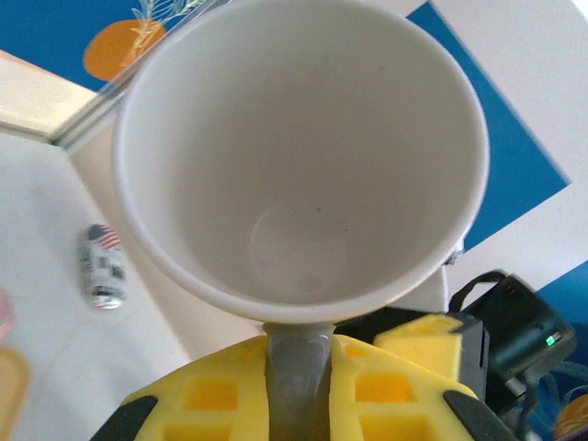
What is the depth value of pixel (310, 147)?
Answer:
0.122 m
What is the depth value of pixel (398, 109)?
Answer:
0.098 m
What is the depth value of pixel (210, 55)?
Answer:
0.091 m
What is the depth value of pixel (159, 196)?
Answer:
0.085 m
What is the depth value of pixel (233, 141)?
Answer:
0.113 m
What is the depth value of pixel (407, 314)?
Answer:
0.223 m
